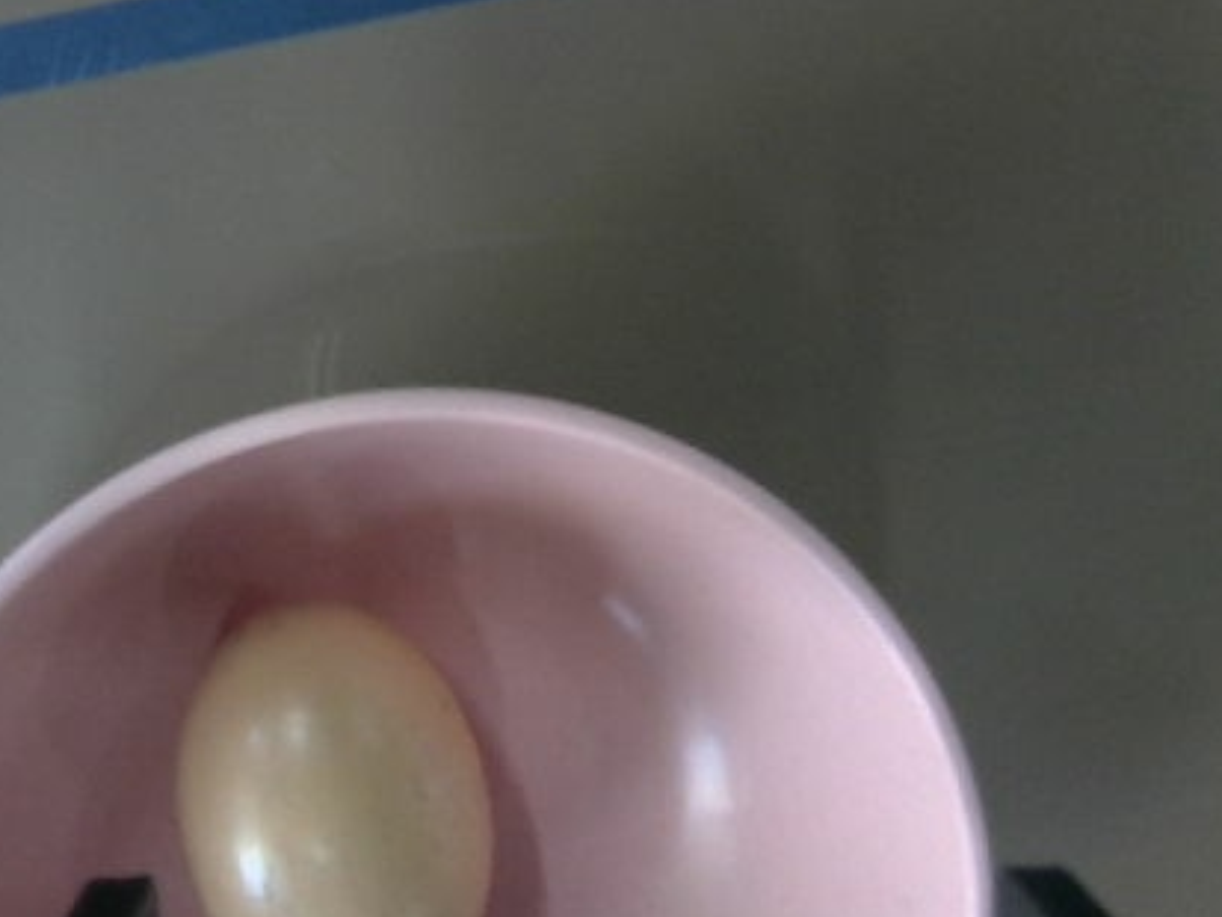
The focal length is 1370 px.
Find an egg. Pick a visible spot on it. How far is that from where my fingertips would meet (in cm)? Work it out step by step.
Where the fingertips would meet: at (566, 907), depth ≈ 16.0 cm
Egg: at (329, 779), depth ≈ 18.6 cm
Ahead = object depth − fingertip depth = 18.6 − 16.0 = 2.6 cm
Right of the fingertips ≈ -3.0 cm
Down from the fingertips ≈ -0.8 cm
Distance = √(ahead² + right² + down²) = √(2.6² + (-3.0)² + (-0.8)²) = 4.0 cm
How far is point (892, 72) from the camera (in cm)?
20.7
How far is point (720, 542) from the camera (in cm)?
17.5
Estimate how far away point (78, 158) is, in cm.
20.1
